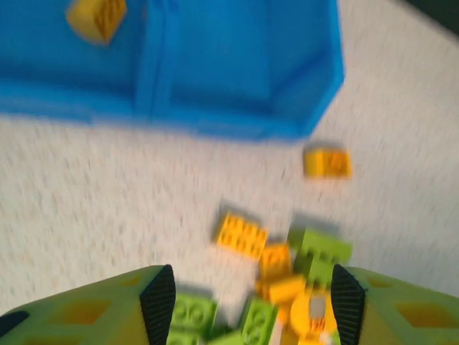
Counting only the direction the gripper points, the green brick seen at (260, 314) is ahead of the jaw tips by 13.4 cm.
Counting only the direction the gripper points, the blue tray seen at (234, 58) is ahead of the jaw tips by 29.8 cm.
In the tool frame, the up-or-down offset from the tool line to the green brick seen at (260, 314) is 19.0 cm down.
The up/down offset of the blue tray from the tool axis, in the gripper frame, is 2.6 cm up.
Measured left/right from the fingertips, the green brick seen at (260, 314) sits 0.7 cm to the right.
